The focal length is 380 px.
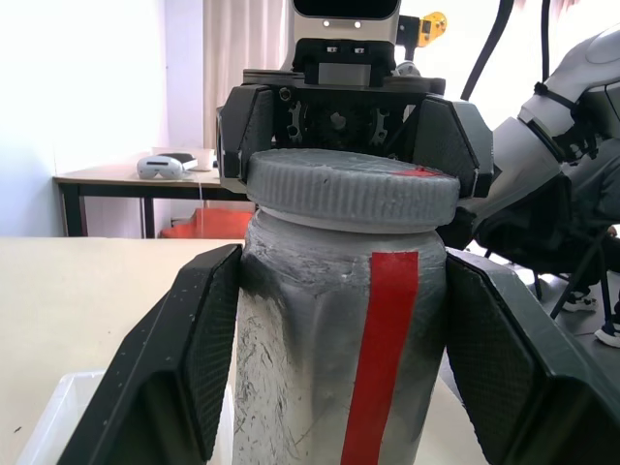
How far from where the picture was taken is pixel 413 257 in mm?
78

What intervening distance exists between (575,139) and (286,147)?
0.26 m

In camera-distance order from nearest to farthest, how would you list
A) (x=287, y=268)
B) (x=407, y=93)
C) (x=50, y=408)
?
(x=287, y=268), (x=407, y=93), (x=50, y=408)

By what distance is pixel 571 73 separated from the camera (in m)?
0.29

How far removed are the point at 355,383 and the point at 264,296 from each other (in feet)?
0.09

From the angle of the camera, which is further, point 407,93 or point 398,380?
point 407,93

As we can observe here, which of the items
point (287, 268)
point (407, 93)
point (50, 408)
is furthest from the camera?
point (50, 408)

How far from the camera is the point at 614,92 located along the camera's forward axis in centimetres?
26.4

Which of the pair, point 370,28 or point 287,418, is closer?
point 287,418

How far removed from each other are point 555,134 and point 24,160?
3.544 ft

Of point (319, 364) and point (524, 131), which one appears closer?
point (319, 364)

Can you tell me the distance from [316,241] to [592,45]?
0.32 m

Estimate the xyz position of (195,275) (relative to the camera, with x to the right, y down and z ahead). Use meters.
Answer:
(-0.024, 0.009, 0.080)

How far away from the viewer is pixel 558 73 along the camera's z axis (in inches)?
11.85

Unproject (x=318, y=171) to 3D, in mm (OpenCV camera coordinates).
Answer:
(2, -12, 74)

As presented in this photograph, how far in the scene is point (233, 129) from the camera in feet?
0.32

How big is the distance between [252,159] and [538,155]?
30.0 cm

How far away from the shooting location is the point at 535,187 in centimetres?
32.7

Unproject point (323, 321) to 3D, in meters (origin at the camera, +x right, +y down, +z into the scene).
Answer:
(0.003, 0.018, 0.077)

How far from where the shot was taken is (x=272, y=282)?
82mm

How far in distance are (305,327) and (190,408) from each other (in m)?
0.03

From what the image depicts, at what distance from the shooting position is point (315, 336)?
0.257 feet

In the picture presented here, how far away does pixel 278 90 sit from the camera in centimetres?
14.2
